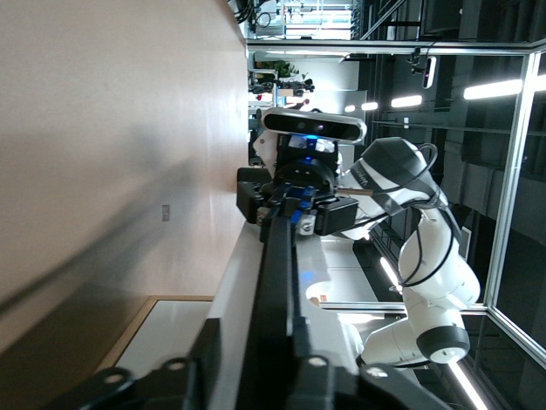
Of the handle @ column 278, row 275 and the point at column 193, row 365, the more distant from the viewpoint is the handle @ column 278, row 275.
The camera is separated from the point at column 141, row 296 by 15.7 inches.
Looking through the camera, the point at column 222, row 227 is about 37.4 inches away.
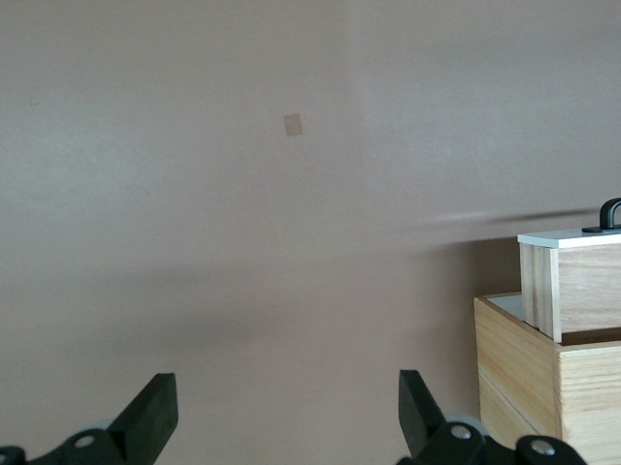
Of the cabinet @ column 523, row 387 and the point at column 393, row 328, the more distant from the viewpoint is the point at column 393, row 328.
The camera is separated from the point at column 174, row 404 by 5.8 inches.
Looking through the camera, the point at column 355, row 448 is about 23.8 inches away.
